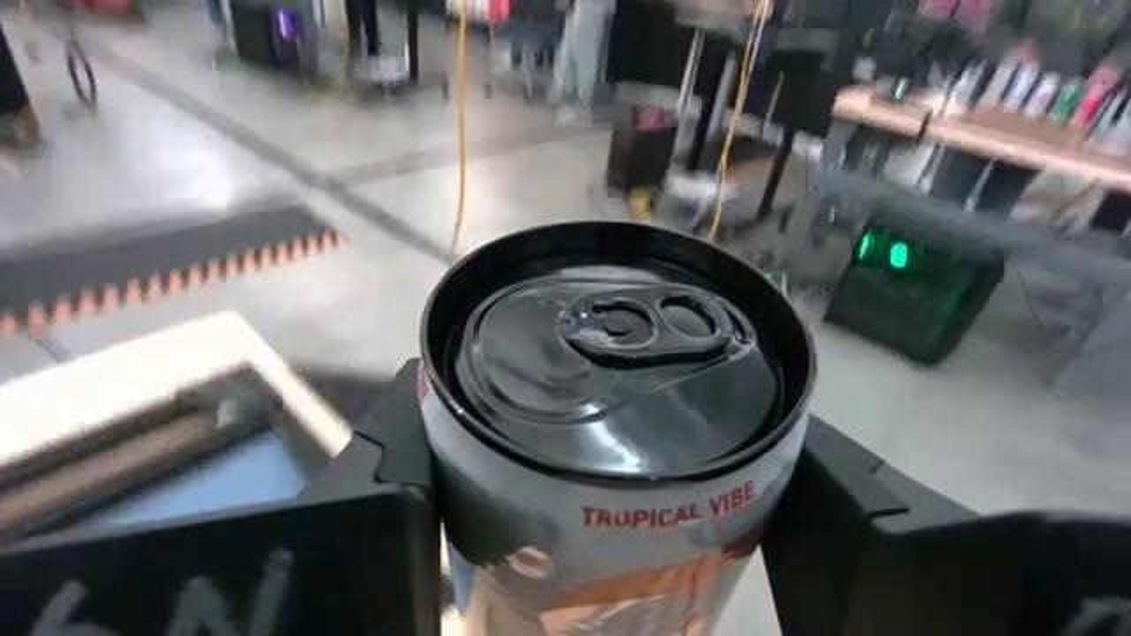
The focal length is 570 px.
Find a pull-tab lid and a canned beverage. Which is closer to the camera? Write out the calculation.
Pull-tab lid: pixel (614, 371), depth: about 9.0 cm
Canned beverage: pixel (1027, 76), depth: about 200.5 cm
Depths: 9.0 < 200.5
Closer: pull-tab lid
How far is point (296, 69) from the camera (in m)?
4.129
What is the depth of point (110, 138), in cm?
287.9
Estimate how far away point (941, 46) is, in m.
2.128
